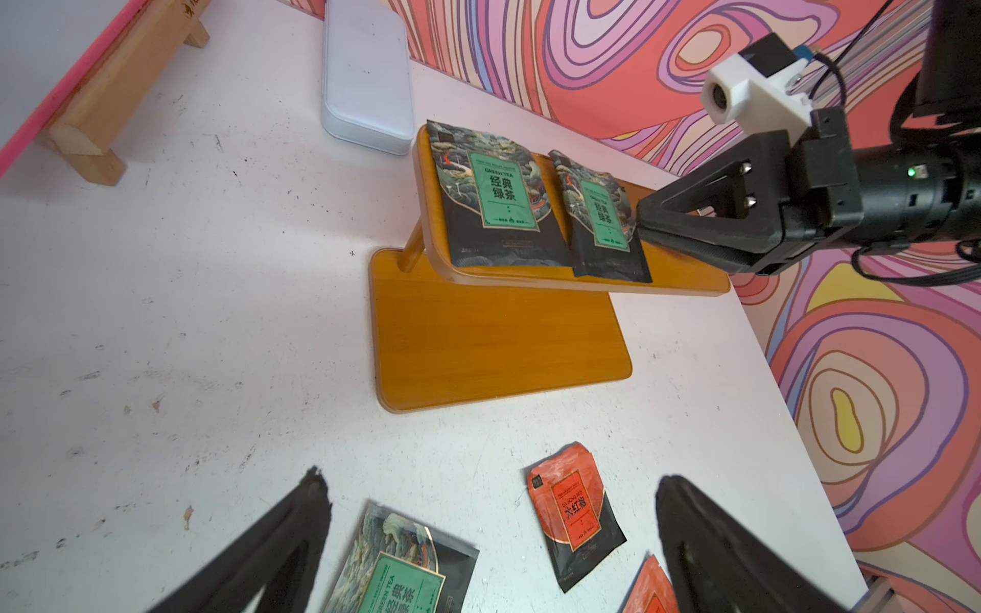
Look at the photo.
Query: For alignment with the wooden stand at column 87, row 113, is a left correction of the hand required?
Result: yes
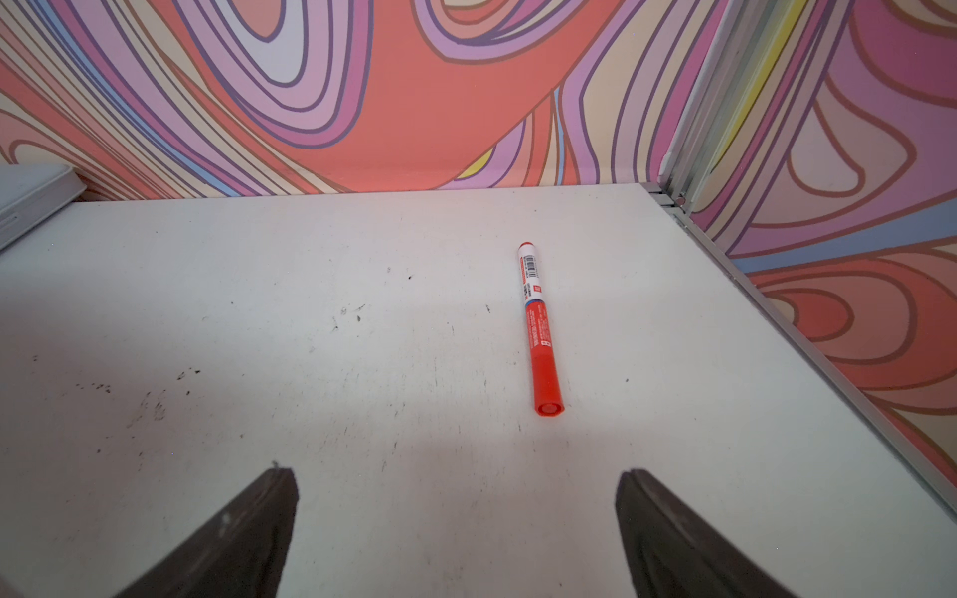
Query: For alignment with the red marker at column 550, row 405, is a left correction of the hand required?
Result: no
